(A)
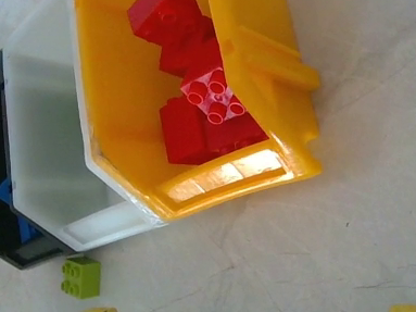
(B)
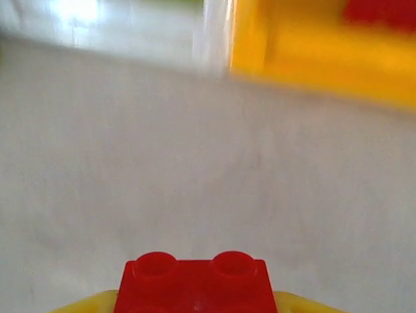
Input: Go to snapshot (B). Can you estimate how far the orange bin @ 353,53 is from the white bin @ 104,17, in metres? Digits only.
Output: 0.107
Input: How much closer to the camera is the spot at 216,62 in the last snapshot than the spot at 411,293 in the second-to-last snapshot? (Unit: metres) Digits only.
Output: 0.027
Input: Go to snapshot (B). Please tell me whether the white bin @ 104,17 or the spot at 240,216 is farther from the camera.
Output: spot at 240,216
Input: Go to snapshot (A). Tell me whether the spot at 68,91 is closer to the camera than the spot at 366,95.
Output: no
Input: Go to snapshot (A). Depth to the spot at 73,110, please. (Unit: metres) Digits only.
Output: 0.396
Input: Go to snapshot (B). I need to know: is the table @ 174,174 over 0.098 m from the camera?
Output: yes
